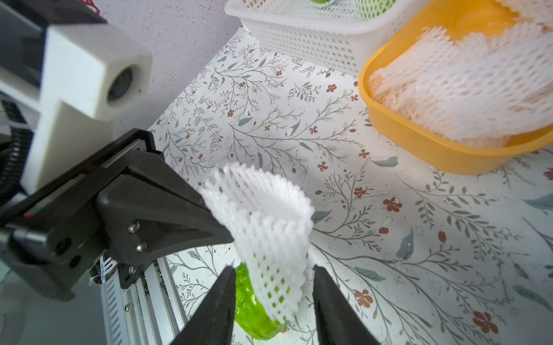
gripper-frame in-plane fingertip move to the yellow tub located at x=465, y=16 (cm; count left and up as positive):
(-25, 14)
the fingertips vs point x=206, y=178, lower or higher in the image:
lower
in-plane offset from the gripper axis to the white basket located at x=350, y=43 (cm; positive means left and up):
(-9, 11)
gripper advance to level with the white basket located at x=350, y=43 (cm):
22
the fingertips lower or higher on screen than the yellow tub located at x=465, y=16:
lower
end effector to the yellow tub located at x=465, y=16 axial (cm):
26
